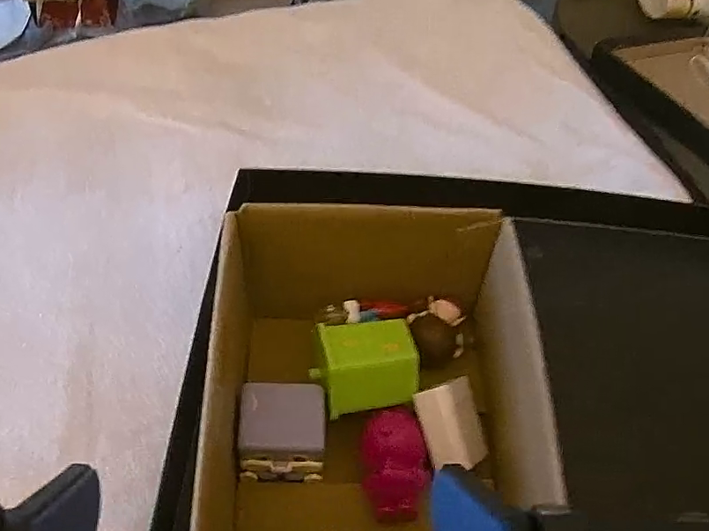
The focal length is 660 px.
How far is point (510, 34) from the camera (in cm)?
59.8
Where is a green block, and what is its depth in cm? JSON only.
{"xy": [367, 367], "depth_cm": 33.3}
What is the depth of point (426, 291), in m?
0.38
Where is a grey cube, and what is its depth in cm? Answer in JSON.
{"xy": [279, 419], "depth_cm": 33.0}
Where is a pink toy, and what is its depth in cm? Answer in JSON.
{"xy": [392, 443], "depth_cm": 32.6}
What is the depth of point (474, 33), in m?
0.60
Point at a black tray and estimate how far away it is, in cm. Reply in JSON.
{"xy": [661, 304], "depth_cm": 41.1}
